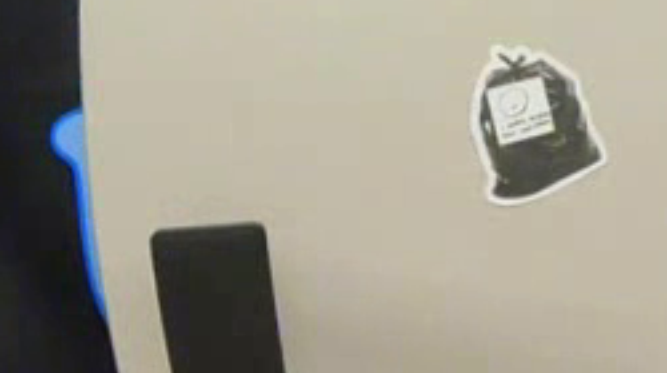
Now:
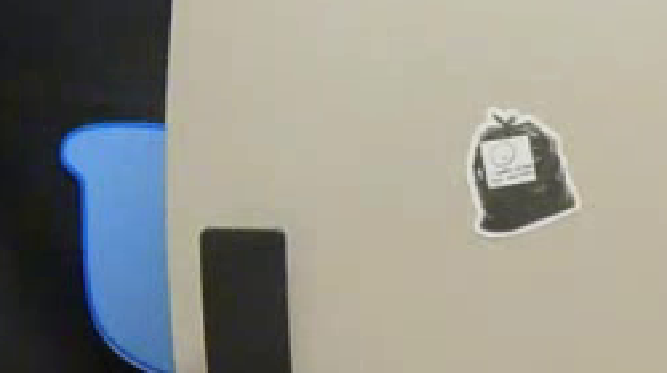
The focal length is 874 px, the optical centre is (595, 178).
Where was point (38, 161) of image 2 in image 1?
[33, 154]
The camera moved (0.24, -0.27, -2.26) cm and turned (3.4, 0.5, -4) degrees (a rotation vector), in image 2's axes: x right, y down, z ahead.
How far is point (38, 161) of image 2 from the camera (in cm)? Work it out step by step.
Same point in image 1: (33, 154)
Lens distortion: too large to triangulate
Estimated depth ≈ 72.7 cm
